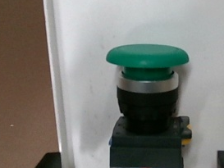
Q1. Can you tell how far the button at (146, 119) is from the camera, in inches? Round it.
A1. 6

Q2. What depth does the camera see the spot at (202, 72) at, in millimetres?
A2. 165

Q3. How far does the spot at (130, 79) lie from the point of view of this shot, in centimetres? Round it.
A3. 15

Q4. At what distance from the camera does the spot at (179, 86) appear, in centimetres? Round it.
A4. 17

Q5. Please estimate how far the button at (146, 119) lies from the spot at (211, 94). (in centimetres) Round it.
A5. 4

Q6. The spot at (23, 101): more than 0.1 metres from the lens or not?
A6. yep

